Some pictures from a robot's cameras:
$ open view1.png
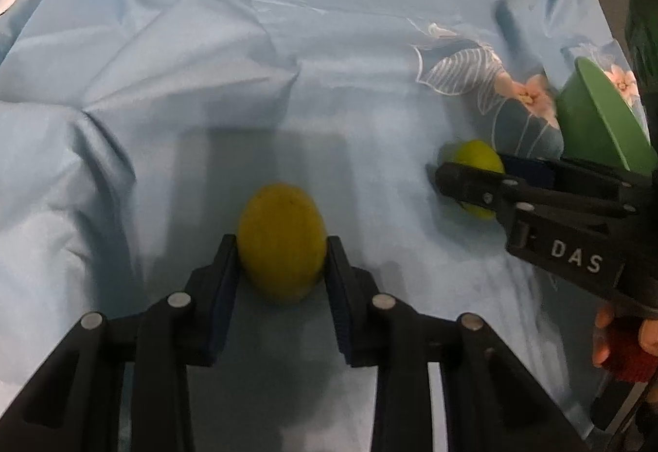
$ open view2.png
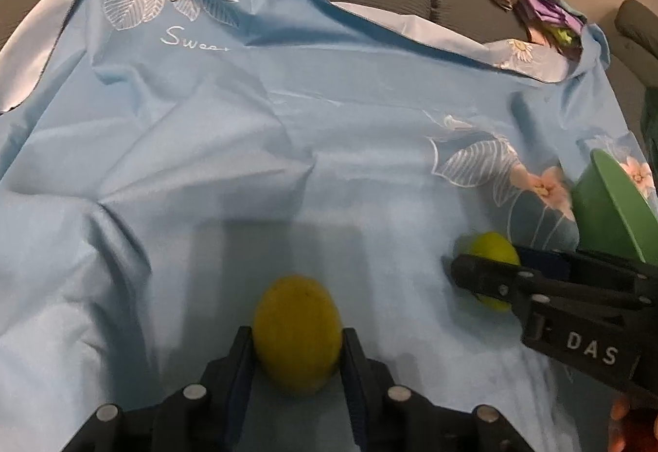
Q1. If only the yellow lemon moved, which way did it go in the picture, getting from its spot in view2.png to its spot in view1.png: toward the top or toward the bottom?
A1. toward the top

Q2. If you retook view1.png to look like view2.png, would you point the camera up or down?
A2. up

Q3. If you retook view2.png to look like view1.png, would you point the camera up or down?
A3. down

